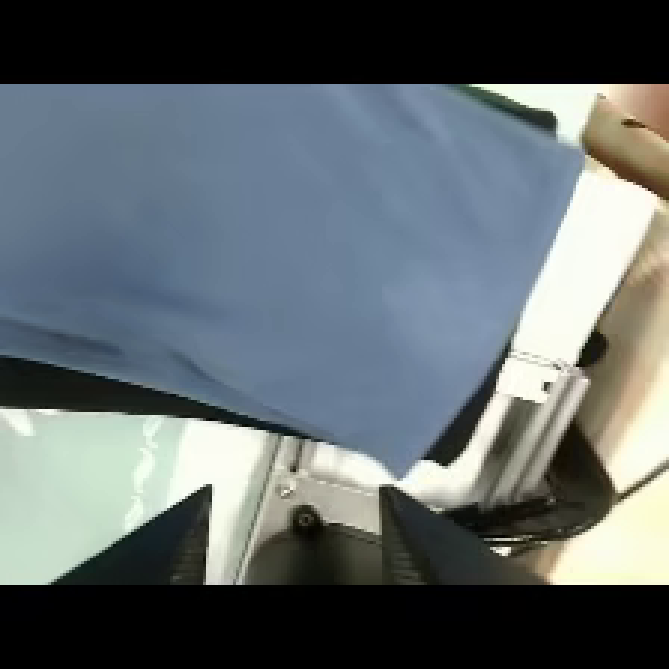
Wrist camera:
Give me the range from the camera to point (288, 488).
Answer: Maybe 45.5 cm.
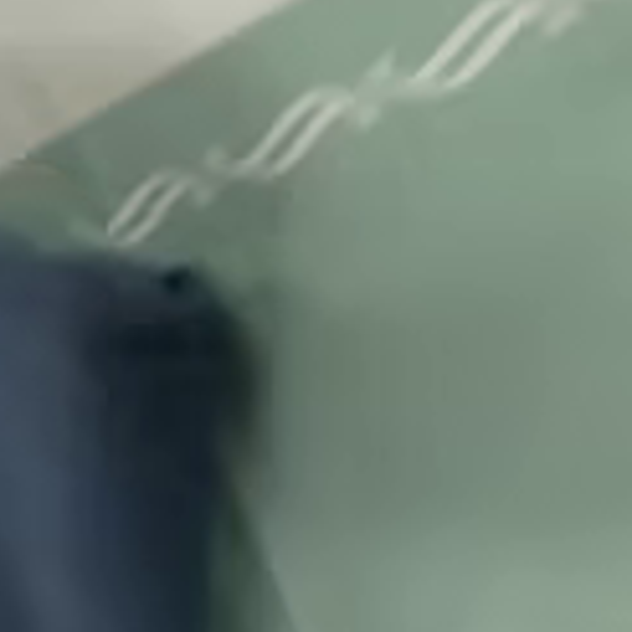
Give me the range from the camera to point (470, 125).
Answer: Maybe 18.1 cm.
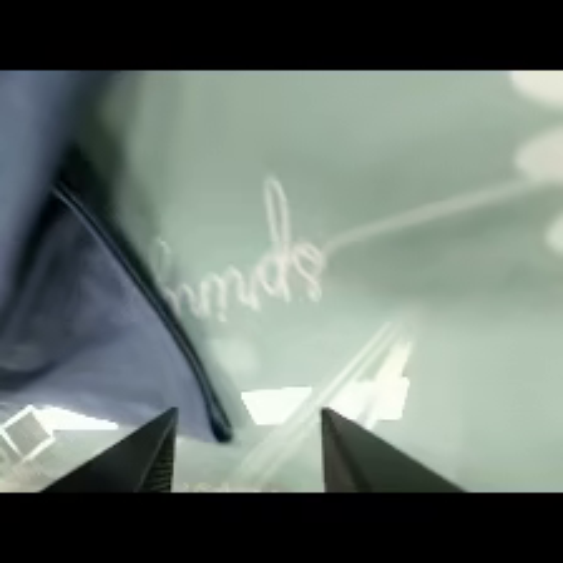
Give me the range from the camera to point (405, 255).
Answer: Maybe 18.3 cm.
